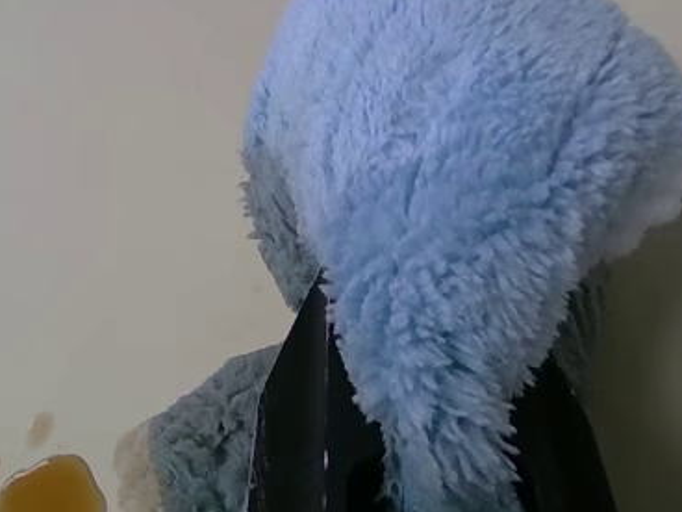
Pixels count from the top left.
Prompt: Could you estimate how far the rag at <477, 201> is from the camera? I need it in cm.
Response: Approximately 8.0 cm.

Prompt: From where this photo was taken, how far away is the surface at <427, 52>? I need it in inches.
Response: The surface at <427, 52> sits about 3.4 in away.

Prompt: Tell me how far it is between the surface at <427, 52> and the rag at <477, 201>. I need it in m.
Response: Around 0.020 m, point to point.

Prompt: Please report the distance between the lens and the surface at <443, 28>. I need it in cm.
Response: Roughly 8.8 cm from the viewpoint.

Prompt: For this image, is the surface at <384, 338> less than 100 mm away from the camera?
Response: yes

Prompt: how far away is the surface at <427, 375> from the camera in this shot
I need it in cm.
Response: Approximately 7.8 cm.

